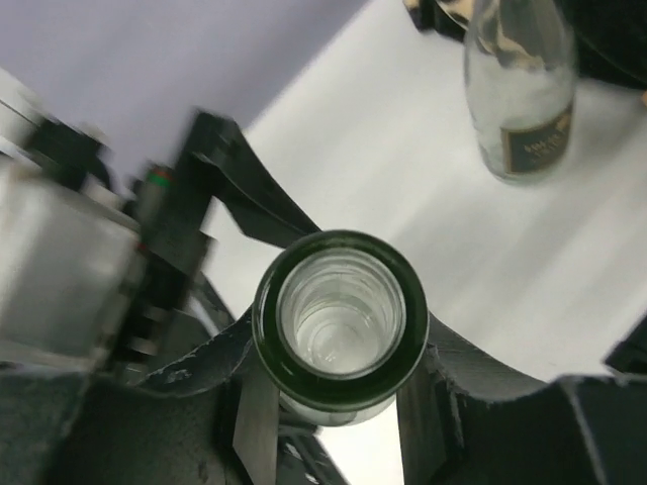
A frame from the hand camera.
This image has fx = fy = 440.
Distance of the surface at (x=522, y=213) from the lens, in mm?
415 mm.
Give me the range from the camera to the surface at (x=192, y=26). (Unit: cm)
53.6 cm.
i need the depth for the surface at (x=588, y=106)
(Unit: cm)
41.9 cm.
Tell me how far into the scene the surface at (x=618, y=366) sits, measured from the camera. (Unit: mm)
219 mm.
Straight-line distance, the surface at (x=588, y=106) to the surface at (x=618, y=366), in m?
0.303 m.
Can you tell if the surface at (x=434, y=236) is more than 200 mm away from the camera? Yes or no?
Yes.
